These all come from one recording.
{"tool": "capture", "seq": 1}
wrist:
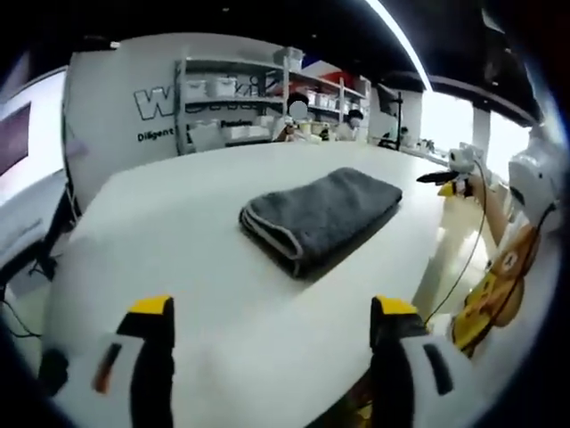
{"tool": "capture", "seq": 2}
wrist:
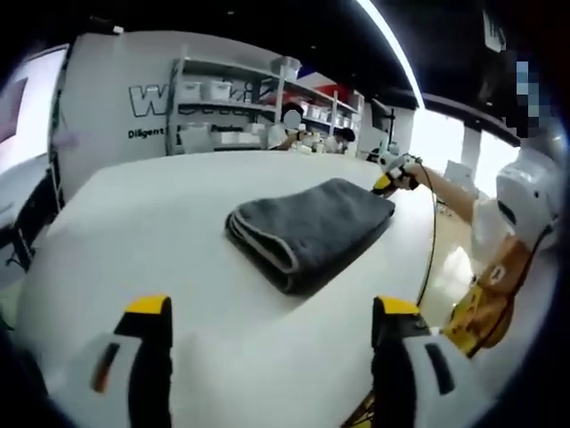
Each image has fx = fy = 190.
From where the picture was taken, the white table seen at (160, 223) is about 11 inches away.
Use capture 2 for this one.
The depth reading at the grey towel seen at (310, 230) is 10 inches.
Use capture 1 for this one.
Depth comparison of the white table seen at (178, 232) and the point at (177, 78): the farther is the point at (177, 78).
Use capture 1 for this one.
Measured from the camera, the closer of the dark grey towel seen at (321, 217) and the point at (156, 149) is the dark grey towel seen at (321, 217).
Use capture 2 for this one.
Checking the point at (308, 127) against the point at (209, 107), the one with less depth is the point at (209, 107).
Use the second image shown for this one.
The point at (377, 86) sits 150 inches from the camera.
